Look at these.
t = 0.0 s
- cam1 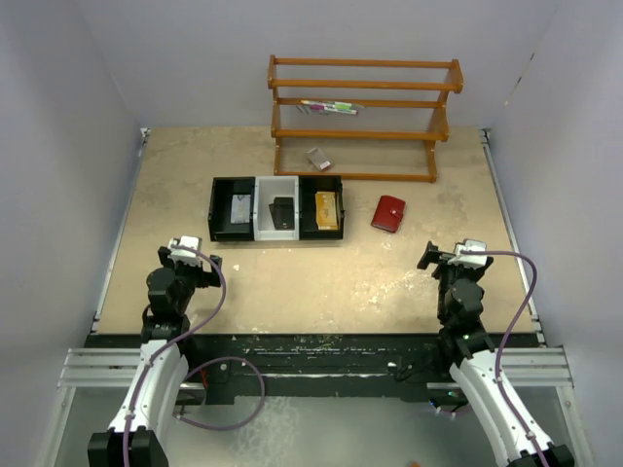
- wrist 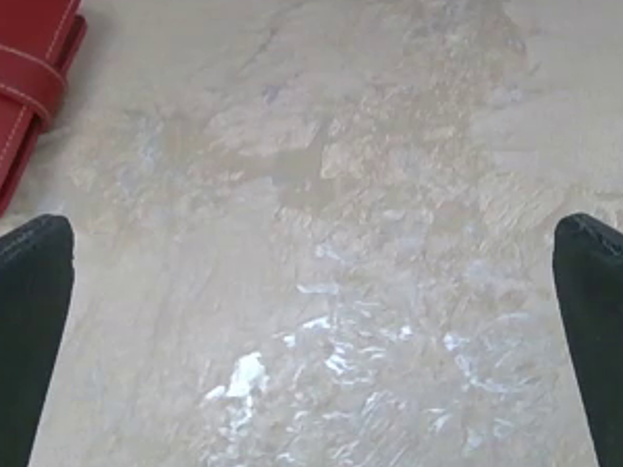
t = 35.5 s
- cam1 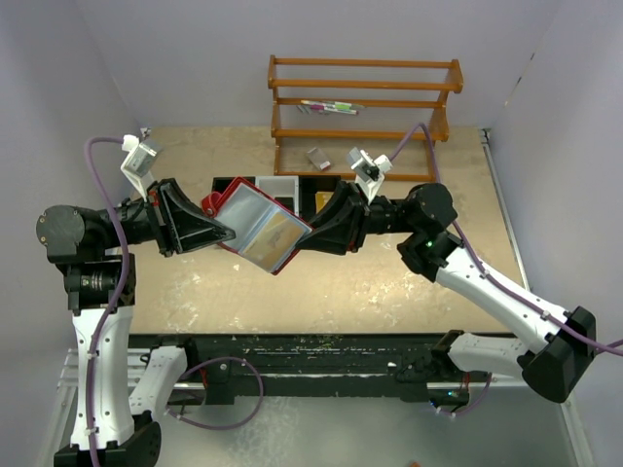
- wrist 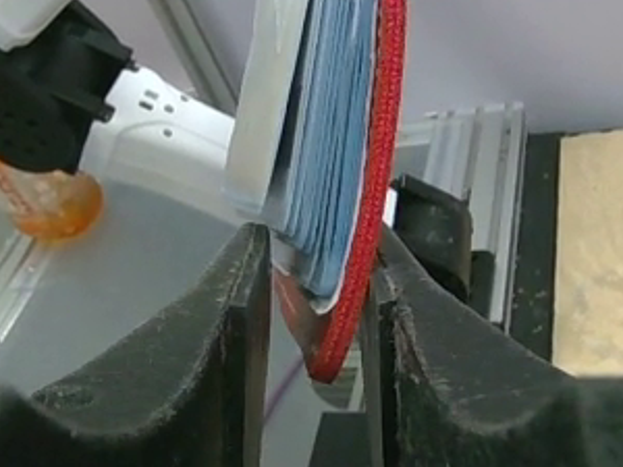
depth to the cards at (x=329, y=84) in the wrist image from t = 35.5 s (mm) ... 136
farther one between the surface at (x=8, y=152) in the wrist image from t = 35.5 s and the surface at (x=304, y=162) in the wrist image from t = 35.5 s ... surface at (x=8, y=152) in the wrist image from t = 35.5 s
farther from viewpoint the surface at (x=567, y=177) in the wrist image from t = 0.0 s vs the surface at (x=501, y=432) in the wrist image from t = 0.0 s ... surface at (x=567, y=177) in the wrist image from t = 0.0 s
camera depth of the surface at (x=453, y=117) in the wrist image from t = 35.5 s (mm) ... 822
